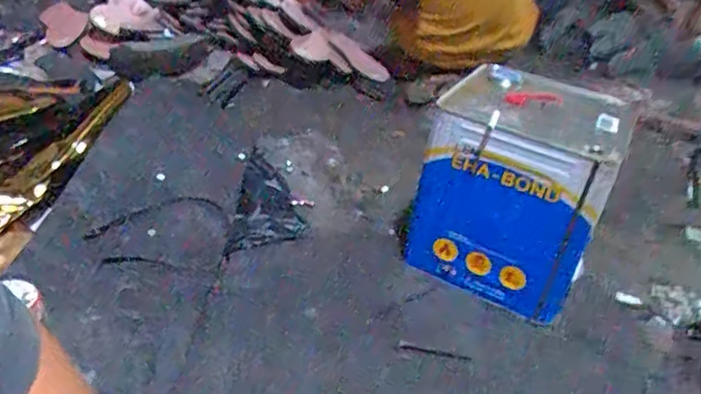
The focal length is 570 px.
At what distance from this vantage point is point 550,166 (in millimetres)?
693

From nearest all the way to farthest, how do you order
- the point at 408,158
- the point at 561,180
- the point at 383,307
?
1. the point at 561,180
2. the point at 408,158
3. the point at 383,307

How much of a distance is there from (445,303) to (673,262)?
1.737ft

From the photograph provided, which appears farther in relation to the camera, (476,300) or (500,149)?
(476,300)

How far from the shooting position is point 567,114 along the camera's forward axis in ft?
2.667

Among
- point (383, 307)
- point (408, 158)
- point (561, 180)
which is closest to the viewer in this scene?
point (561, 180)

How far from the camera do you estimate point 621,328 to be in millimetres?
838

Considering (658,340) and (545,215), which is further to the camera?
(658,340)

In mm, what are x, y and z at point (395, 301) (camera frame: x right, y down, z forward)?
(68, 157, 855)

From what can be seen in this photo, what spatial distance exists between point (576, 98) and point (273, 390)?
62.8cm

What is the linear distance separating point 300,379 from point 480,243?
0.348 m

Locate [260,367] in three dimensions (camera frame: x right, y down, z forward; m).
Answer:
(-0.139, 0.265, 0.886)

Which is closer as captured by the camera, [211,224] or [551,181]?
[551,181]

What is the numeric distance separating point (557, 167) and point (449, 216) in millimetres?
169

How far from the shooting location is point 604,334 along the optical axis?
33.55 inches

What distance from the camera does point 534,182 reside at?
700 mm

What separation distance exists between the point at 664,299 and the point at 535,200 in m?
0.306

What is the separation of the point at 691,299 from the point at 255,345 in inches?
26.38

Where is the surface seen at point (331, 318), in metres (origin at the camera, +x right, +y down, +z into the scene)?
(-0.030, 0.188, 0.888)

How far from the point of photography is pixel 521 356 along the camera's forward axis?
2.732 feet

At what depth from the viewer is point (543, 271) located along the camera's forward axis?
2.543 feet

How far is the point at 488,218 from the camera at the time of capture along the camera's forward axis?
78.0 centimetres

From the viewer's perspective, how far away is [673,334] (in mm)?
807
